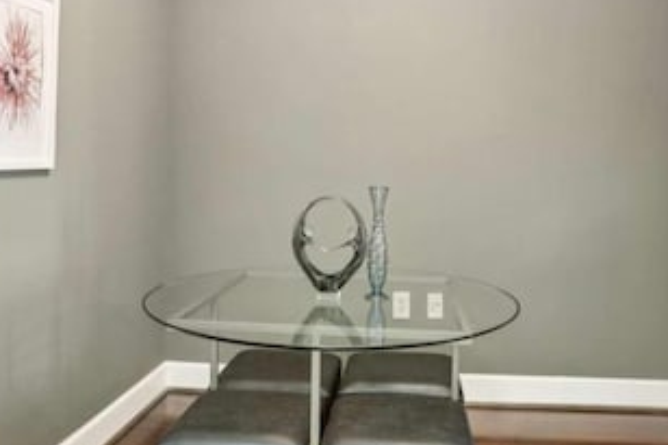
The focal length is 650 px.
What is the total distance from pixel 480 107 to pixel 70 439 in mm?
2127

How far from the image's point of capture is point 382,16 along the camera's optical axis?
2.98 m

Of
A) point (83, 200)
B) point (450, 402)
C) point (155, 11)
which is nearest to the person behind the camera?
point (450, 402)

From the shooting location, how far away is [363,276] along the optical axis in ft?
7.72

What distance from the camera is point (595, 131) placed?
2923 mm

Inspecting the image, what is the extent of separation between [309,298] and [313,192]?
1.09 meters

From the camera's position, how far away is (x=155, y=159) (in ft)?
9.95

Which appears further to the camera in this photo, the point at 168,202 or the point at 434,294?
the point at 168,202

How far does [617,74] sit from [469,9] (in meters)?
0.74

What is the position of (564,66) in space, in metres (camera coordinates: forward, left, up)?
(2.91, -1.06, 0.72)

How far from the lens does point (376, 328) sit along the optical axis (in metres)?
1.74

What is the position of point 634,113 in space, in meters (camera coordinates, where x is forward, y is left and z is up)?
(2.90, -1.38, 0.50)

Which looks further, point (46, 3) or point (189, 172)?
point (189, 172)

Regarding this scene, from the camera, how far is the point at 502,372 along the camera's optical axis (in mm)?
3088

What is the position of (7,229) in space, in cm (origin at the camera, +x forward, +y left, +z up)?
(200, 97, -1)

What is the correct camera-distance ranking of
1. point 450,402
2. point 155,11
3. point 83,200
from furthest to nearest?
point 155,11 → point 83,200 → point 450,402

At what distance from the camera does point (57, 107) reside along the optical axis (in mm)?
2233

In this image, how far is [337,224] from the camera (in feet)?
10.1

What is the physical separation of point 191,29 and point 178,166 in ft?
2.19

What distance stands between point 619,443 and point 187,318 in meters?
1.85

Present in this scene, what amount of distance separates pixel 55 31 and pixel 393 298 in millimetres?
1417

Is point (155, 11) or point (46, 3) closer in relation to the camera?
point (46, 3)

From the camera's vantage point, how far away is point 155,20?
294cm
